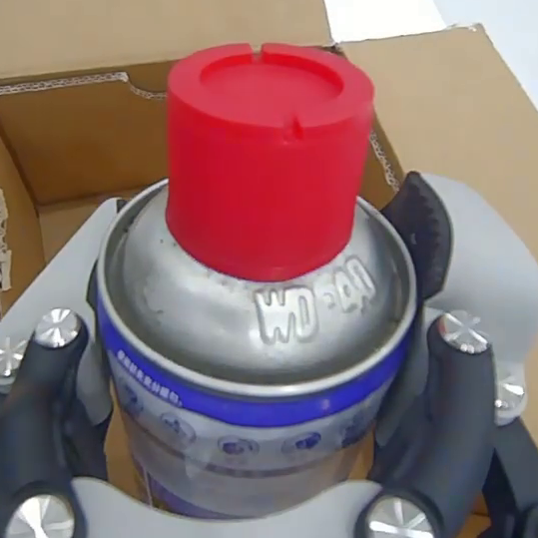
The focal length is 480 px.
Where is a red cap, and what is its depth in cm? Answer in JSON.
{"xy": [269, 134], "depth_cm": 6.9}
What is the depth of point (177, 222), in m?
0.085
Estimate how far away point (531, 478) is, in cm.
7.2
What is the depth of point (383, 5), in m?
0.590
